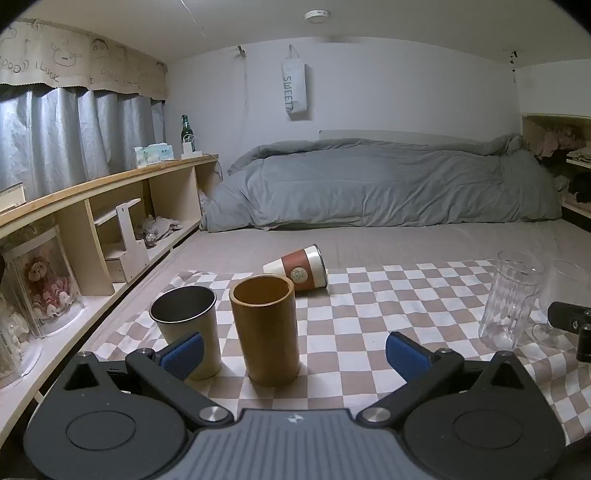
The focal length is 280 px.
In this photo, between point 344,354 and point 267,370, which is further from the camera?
point 344,354

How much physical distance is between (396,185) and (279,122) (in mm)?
699

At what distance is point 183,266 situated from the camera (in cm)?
78.1

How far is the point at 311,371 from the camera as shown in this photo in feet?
1.074

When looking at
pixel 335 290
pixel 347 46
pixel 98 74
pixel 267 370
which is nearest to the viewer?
pixel 267 370

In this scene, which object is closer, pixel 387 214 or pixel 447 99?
pixel 387 214

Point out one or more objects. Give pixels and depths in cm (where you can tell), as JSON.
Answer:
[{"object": "grey duvet", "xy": [388, 185], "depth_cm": 108.6}, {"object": "checkered cloth", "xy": [351, 318], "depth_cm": 42.2}, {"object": "upright brown cup", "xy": [267, 329], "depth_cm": 27.3}, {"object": "grey metal cup", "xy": [188, 325]}, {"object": "brown sleeve", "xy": [301, 268], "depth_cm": 47.6}, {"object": "wooden shelf", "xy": [111, 207], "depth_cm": 63.9}]

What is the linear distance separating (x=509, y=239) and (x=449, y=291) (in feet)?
2.254

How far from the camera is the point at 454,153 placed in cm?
118.3

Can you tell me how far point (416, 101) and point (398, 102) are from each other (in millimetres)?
115

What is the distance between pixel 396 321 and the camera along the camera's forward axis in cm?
40.3

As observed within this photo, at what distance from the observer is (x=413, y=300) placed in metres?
0.450

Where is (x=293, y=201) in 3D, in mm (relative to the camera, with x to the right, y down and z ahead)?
(-10, -267, 1072)

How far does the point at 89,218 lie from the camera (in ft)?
1.629

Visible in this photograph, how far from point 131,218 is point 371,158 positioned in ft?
3.609

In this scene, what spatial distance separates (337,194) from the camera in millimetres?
1081

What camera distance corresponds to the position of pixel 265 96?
49.12 inches

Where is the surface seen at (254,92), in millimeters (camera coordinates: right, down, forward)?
(-222, -934, 1240)
